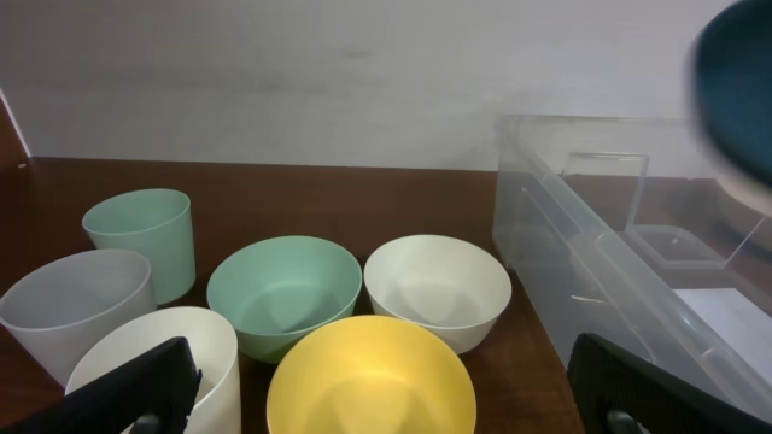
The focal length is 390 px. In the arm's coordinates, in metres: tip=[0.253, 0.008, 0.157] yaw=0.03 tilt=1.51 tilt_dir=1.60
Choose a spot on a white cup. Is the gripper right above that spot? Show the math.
White cup: at (85, 294)
Going straight down, the gripper lands: below the picture
Gap right in the picture ~ -0.209 m
Gap up in the picture ~ 0.145 m
Picture right, in the arm's axes = (cos(yaw), sin(yaw)) = (cos(0.03), sin(0.03)) = (1.000, 0.030)
Picture up, in the arm's axes = (-sin(yaw), cos(yaw)) = (-0.030, 1.000)
Move = gap right * picture right + gap up * picture up = -0.209 * (1.000, 0.030) + 0.145 * (-0.030, 1.000) = (-0.213, 0.139) m
Goal = tip + move = (0.253, 0.008) + (-0.213, 0.139) = (0.040, 0.147) m
Length of the move = sqrt((-0.213)**2 + 0.139**2) = 0.254 m
Lined up (within 0.02 m)? 0.254 >= 0.02, so no
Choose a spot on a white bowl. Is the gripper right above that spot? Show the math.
White bowl: at (438, 283)
Going straight down, the gripper lands: below the picture
Gap right in the picture ~ 0.058 m
Gap up in the picture ~ 0.231 m
Picture right, in the arm's axes = (cos(yaw), sin(yaw)) = (cos(0.03), sin(0.03)) = (1.000, 0.030)
Picture up, in the arm's axes = (-sin(yaw), cos(yaw)) = (-0.030, 1.000)
Move = gap right * picture right + gap up * picture up = 0.058 * (1.000, 0.030) + 0.231 * (-0.030, 1.000) = (0.051, 0.233) m
Goal = tip + move = (0.253, 0.008) + (0.051, 0.233) = (0.304, 0.241) m
Length of the move = sqrt(0.051**2 + 0.233**2) = 0.239 m
Lined up (within 0.02 m)? 0.239 >= 0.02, so no
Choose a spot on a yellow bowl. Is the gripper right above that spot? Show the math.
Yellow bowl: at (370, 379)
Going straight down, the gripper lands: below the picture
Gap right in the picture ~ -0.003 m
Gap up in the picture ~ 0.122 m
Picture right, in the arm's axes = (cos(yaw), sin(yaw)) = (cos(0.03), sin(0.03)) = (1.000, 0.030)
Picture up, in the arm's axes = (-sin(yaw), cos(yaw)) = (-0.030, 1.000)
Move = gap right * picture right + gap up * picture up = -0.003 * (1.000, 0.030) + 0.122 * (-0.030, 1.000) = (-0.007, 0.122) m
Goal = tip + move = (0.253, 0.008) + (-0.007, 0.122) = (0.246, 0.130) m
Length of the move = sqrt((-0.007)**2 + 0.122**2) = 0.122 m
Lined up (within 0.02 m)? 0.122 >= 0.02, so no
